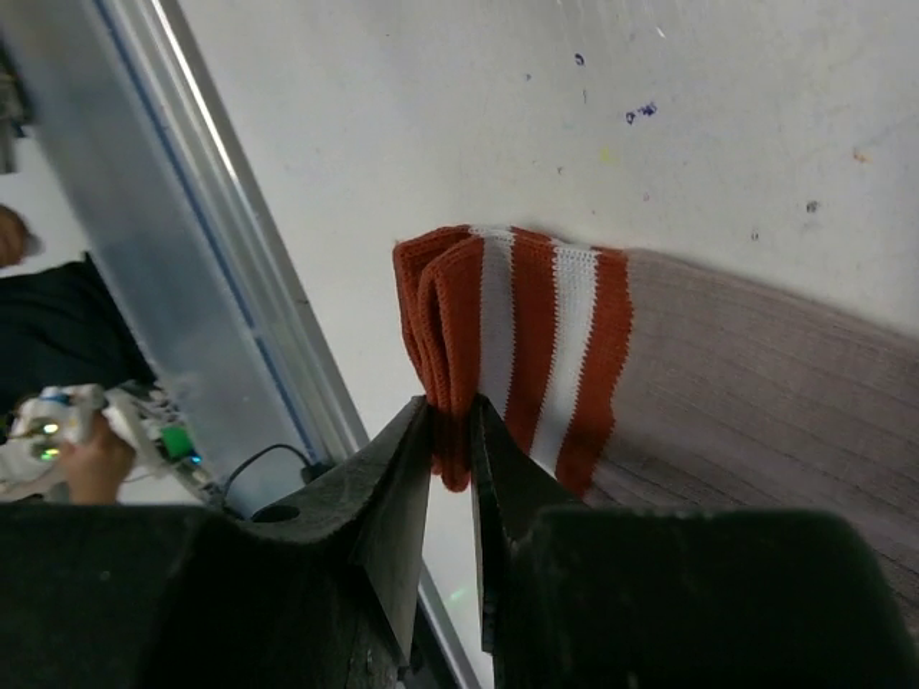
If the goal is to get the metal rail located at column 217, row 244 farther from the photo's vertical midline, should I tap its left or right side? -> Right.
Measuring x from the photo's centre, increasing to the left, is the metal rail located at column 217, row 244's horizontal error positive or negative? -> Positive.
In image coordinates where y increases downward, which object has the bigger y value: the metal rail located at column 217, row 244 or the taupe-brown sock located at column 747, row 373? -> The taupe-brown sock.
